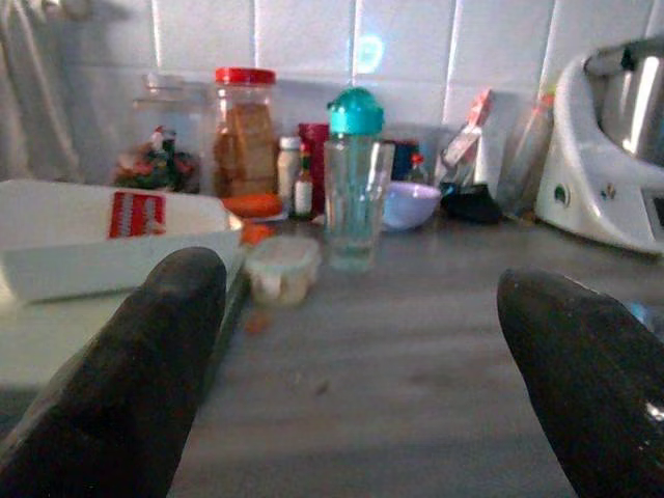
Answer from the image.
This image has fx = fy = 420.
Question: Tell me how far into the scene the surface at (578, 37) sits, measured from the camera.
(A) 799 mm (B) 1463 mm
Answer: (A)

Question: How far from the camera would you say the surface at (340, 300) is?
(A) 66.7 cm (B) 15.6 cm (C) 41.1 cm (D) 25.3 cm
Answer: (C)

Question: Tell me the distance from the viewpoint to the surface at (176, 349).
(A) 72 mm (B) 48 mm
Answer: (A)

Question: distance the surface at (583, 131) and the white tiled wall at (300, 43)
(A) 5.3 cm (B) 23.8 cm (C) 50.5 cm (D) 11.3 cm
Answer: (C)

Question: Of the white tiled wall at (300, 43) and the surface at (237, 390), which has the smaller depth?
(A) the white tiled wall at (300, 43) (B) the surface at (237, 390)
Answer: (B)

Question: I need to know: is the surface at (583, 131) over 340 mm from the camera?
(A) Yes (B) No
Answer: (A)

